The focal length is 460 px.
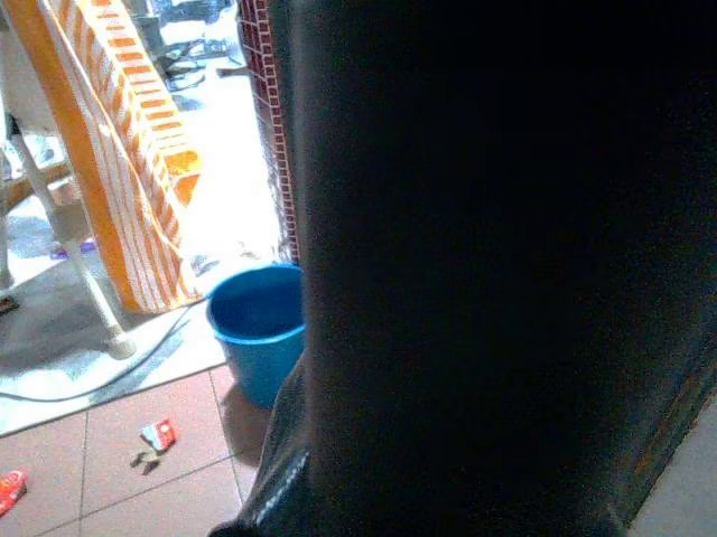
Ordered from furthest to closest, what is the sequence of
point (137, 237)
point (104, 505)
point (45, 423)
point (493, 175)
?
1. point (137, 237)
2. point (45, 423)
3. point (104, 505)
4. point (493, 175)

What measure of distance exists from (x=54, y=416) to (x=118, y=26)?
86.6 centimetres

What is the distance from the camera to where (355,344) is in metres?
0.063

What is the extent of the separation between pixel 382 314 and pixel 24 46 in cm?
114.5

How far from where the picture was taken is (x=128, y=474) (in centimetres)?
87.4

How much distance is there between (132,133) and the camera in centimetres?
105.7

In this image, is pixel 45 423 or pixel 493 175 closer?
pixel 493 175

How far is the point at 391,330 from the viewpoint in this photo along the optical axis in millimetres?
60

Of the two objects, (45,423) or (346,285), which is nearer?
(346,285)

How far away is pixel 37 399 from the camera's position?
3.340 feet

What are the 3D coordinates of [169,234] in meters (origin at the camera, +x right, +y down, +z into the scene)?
(-0.502, -0.076, 1.194)

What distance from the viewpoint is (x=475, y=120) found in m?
0.051

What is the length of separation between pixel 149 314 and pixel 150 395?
0.276 metres

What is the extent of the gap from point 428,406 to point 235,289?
0.969 meters

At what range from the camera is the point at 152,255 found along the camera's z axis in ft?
3.828

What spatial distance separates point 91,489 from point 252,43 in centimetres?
90.1

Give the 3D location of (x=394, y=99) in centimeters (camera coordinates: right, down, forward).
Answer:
(0.4, -1.9, 5.2)

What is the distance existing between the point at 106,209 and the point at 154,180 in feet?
0.423

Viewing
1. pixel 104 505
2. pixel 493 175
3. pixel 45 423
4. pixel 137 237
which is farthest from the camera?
pixel 137 237

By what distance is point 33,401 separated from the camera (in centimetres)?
101.7

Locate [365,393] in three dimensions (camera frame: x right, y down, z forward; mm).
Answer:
(1, 18, 64)

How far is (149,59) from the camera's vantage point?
3.517 feet
